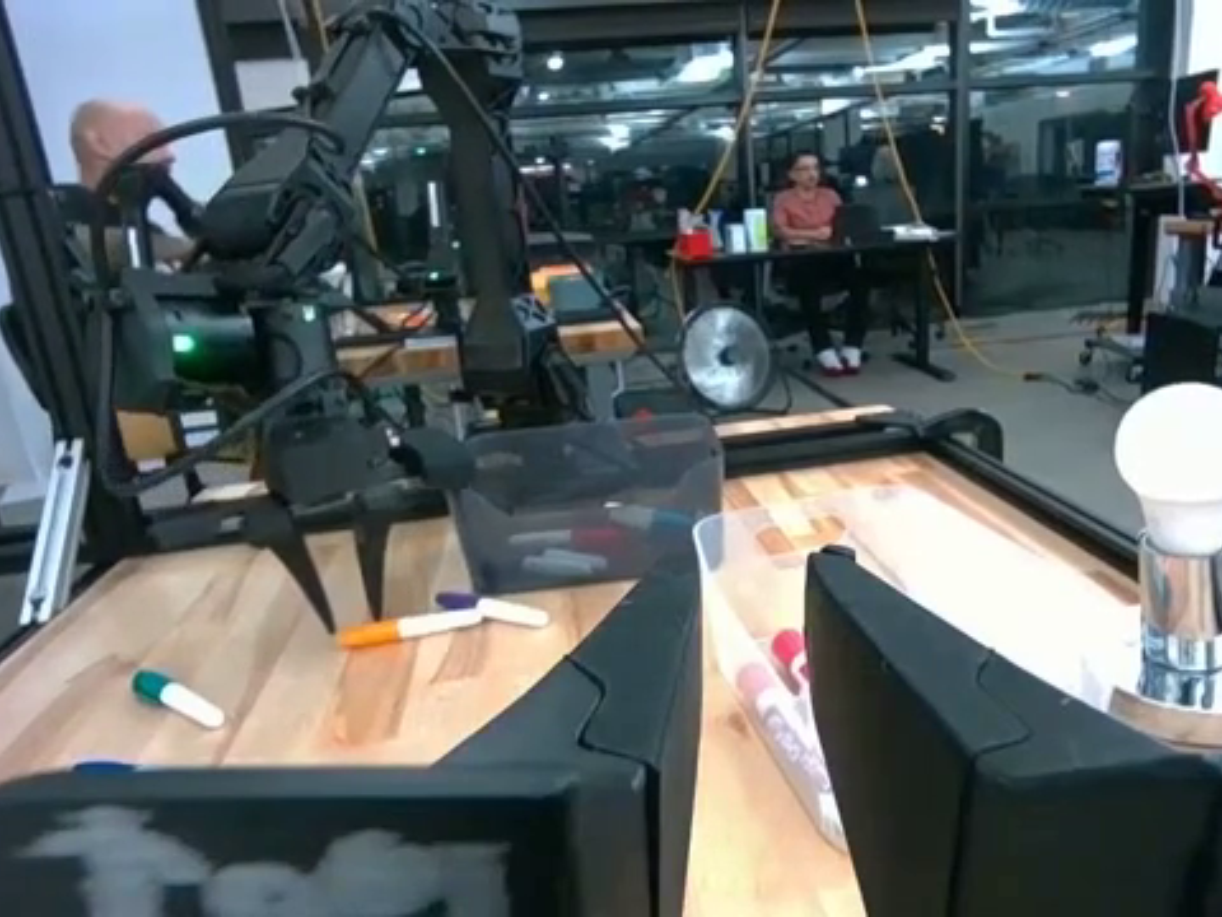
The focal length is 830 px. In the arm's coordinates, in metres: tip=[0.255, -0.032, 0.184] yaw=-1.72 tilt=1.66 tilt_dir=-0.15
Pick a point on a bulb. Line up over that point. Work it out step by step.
Bulb: pixel (1187, 431)
Spot straight below the gripper: below the picture
Gap right in the picture: about 0.199 m
Gap up in the picture: about 0.248 m
Picture right, in the arm's axes = (cos(yaw), sin(yaw)) = (cos(-1.72), sin(-1.72)) = (-0.149, -0.989)
Picture up, in the arm's axes = (-sin(yaw), cos(yaw)) = (0.989, -0.149)
Move = gap right * picture right + gap up * picture up = 0.199 * (-0.149, -0.989) + 0.248 * (0.989, -0.149) = (0.216, -0.234) m
Goal = tip + move = (0.255, -0.032) + (0.216, -0.234) = (0.471, -0.266) m
Length of the move = sqrt(0.216^2 + (-0.234)^2) = 0.318 m
Lined up to begin with (within 0.02 m)? 0.318 >= 0.02, so no
